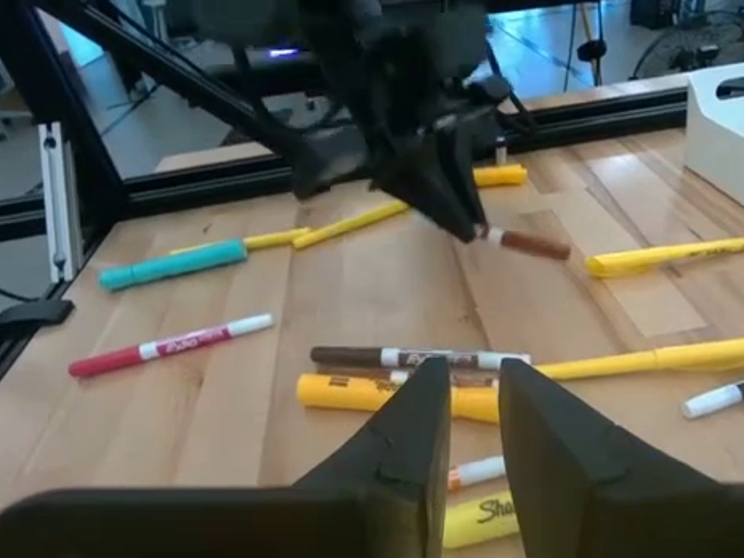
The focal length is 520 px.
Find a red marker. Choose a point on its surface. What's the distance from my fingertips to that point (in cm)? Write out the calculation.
Where the fingertips would meet: pixel (478, 381), depth ≈ 10.9 cm
Red marker: pixel (132, 355), depth ≈ 34.9 cm
Ahead = object depth - fingertip depth = 34.9 - 10.9 = 24.0 cm
Right of the fingertips ≈ -21.0 cm
Down from the fingertips ≈ 2.4 cm
Distance = sqrt(ahead^2 + right^2 + down^2) = sqrt(24.0^2 + (-21.0)^2 + 2.4^2) = 32.0 cm
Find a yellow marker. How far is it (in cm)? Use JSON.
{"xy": [634, 262], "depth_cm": 36.5}
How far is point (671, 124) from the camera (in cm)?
57.1
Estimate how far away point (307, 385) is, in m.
0.297
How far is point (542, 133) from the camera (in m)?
0.560
